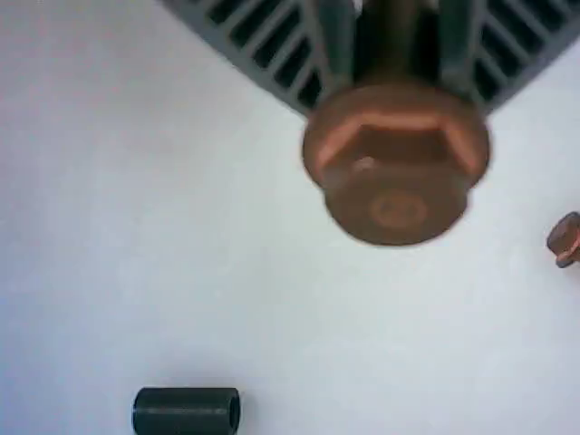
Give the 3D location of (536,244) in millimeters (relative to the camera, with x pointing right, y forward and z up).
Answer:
(195, 324, -22)

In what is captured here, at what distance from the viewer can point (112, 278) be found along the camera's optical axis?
30.0 centimetres

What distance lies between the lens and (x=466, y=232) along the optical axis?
322mm

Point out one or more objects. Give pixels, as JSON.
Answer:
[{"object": "bolt", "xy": [394, 168]}]

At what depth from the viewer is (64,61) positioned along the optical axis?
32.2cm

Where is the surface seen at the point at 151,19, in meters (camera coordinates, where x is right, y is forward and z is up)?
(-0.112, 0.334, 0.160)

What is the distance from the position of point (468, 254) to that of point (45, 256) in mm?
318

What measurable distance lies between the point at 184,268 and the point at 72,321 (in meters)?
0.086

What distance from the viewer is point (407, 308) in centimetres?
31.0

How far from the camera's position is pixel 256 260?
0.309 metres

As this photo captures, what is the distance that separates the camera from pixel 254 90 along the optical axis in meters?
0.328

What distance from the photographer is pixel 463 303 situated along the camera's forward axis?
1.029 ft

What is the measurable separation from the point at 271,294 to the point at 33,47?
268 millimetres

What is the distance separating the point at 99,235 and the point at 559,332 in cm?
35.7

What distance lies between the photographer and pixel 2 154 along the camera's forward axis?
31.0 centimetres
